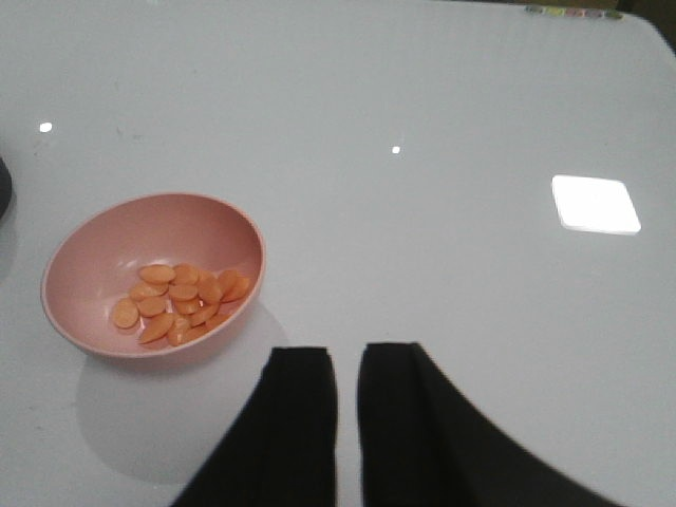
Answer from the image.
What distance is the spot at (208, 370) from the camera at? approx. 33.6cm
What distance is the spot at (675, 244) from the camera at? approx. 42.7cm
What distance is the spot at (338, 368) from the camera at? approx. 33.7cm
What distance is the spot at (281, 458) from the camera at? approx. 8.5cm
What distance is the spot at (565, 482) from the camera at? approx. 6.7cm
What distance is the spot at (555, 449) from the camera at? approx. 30.9cm
